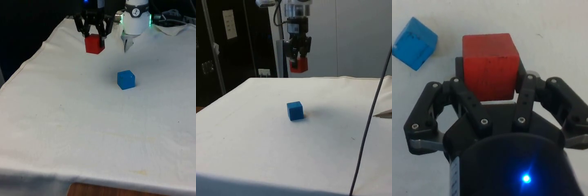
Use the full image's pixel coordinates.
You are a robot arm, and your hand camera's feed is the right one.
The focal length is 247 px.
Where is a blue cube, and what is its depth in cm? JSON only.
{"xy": [414, 43], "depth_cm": 36.0}
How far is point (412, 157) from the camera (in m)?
0.600
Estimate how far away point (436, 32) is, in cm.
40.2
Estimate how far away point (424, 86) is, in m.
0.468
